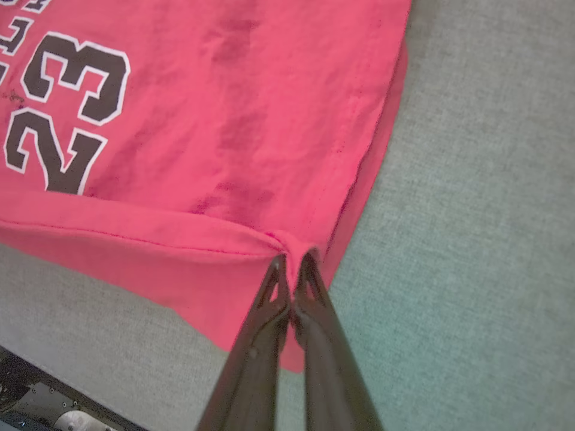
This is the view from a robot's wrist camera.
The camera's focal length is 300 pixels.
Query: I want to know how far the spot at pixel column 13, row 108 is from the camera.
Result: 183 millimeters.
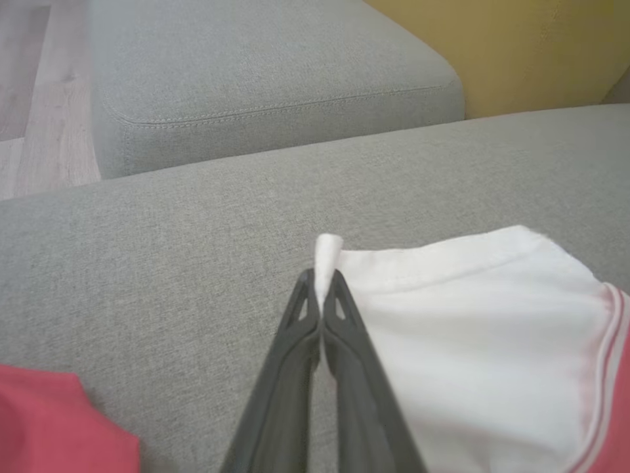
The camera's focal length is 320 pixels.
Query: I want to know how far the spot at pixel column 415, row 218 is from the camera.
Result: 224 millimeters.
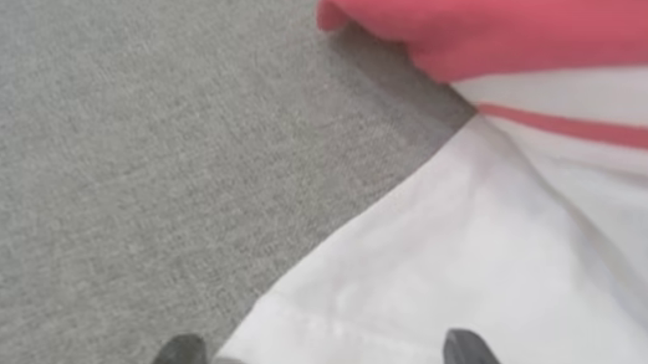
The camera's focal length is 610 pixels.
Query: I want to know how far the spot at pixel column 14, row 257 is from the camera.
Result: 126 millimeters.
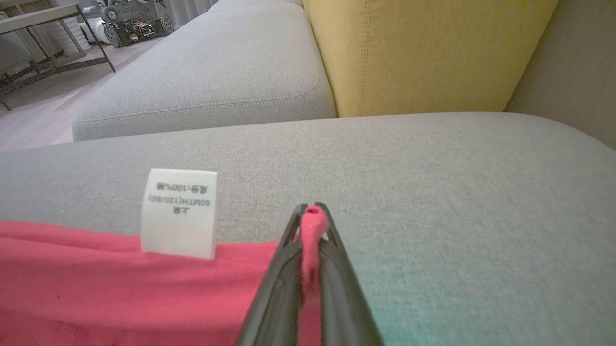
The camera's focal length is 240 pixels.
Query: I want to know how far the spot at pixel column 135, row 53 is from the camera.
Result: 2152 millimeters.
